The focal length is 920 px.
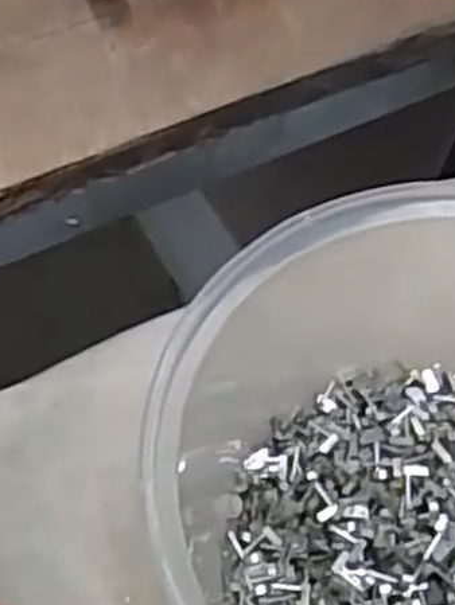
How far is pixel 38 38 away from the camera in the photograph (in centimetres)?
29.6

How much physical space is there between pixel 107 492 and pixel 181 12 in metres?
0.160

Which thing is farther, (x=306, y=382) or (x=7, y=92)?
(x=7, y=92)

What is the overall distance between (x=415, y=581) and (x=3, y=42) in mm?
202

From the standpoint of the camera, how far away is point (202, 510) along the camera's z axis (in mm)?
241

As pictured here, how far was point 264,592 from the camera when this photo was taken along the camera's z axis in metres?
0.230

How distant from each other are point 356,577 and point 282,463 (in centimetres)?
3.5

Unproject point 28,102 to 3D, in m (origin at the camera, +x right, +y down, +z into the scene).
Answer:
(-0.060, -0.060, 0.281)

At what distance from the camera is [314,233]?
0.214 m

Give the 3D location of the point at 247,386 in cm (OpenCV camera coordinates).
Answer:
(0.5, 2.3, 24.8)

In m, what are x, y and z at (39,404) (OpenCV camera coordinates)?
(-0.055, 0.030, 0.266)

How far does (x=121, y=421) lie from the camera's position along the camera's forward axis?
0.256 meters

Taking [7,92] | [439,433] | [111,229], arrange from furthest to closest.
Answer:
[111,229] → [7,92] → [439,433]

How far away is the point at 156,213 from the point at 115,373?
0.100m

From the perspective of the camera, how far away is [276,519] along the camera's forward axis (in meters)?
0.235

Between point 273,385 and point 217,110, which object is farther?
point 217,110

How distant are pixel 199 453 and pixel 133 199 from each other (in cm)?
12.6

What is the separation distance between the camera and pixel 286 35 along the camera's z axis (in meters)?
0.302

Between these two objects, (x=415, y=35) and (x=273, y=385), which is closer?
(x=273, y=385)

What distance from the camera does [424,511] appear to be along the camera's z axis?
225 millimetres

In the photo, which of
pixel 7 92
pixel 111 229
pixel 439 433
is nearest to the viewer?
pixel 439 433

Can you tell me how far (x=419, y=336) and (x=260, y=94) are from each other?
0.094 m

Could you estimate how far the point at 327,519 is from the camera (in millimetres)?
230
